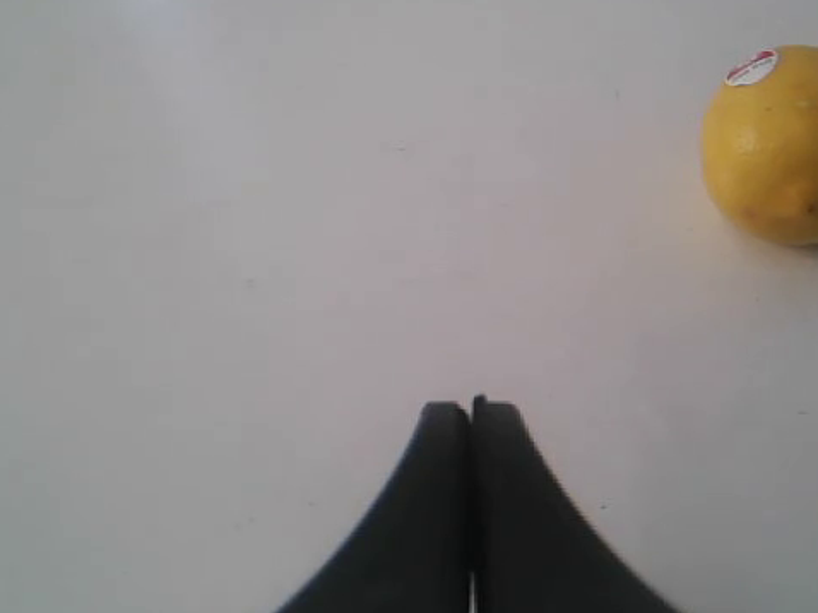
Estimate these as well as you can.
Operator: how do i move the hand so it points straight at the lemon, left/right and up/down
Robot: Right 9.3 centimeters and up 1.4 centimeters.
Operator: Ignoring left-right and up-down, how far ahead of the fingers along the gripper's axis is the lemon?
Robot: Approximately 12.8 centimeters.
